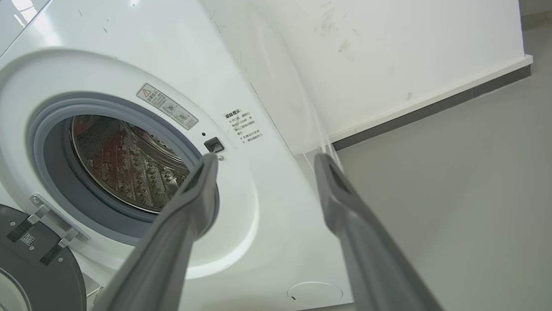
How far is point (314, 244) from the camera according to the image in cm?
43.4

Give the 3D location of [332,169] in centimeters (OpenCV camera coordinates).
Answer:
(2.3, 0.6, 10.1)

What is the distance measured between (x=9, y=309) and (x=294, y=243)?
1.733 feet

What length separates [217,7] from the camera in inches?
10.69

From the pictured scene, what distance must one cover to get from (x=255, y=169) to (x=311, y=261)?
23.4 cm

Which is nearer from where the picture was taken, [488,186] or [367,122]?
[488,186]

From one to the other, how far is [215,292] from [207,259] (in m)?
0.10

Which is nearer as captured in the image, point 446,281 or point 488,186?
point 446,281

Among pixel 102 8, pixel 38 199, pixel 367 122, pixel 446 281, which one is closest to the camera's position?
pixel 102 8

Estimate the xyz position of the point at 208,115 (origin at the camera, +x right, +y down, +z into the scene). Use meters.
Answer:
(-0.085, -0.050, 0.303)

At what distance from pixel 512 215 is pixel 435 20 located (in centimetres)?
58.5

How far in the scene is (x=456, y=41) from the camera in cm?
77.5

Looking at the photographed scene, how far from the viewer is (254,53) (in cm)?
34.6

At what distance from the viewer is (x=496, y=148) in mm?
684

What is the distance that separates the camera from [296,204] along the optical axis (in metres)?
0.38

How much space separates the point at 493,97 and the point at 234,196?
3.073 feet

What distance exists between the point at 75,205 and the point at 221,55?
1.472ft

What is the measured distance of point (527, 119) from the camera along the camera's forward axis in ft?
2.31

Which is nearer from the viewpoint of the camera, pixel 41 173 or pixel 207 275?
pixel 41 173

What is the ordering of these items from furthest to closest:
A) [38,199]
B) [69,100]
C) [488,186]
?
[488,186] > [38,199] > [69,100]

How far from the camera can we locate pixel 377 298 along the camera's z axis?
62mm

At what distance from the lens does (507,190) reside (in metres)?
0.58

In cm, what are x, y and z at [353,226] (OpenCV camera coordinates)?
(2.4, 2.2, 7.7)
